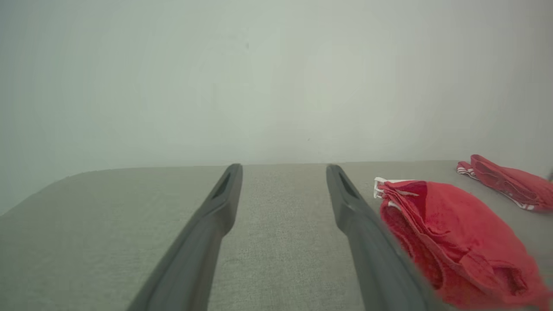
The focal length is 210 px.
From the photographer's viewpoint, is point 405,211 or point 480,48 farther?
point 480,48

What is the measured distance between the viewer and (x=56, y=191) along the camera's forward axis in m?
0.344

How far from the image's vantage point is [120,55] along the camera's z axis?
471mm

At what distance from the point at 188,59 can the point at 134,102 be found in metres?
0.175

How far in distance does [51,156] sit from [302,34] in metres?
0.730

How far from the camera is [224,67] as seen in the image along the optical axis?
0.518m

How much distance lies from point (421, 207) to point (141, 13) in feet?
2.065

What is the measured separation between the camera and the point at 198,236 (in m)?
0.068

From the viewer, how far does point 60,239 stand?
24.5cm

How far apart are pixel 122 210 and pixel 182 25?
1.349 ft

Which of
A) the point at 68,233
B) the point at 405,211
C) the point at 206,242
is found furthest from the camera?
the point at 68,233

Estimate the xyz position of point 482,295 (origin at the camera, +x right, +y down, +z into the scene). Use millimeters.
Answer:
(174, 123, 163)

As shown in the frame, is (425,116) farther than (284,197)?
Yes

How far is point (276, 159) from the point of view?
2.083 feet

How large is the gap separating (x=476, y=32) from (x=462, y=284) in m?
0.755

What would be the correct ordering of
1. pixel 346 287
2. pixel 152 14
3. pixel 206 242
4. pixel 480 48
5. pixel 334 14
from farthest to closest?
pixel 480 48, pixel 334 14, pixel 152 14, pixel 346 287, pixel 206 242

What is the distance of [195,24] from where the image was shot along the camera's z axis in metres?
0.473

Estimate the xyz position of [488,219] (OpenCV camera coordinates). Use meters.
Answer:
(0.234, 0.076, 0.219)

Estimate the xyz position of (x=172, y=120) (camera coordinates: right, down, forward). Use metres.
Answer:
(-0.272, -0.077, 0.545)

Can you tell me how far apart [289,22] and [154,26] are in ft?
1.017

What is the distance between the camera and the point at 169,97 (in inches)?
20.61

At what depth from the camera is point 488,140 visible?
74.2cm

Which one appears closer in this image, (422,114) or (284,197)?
(284,197)
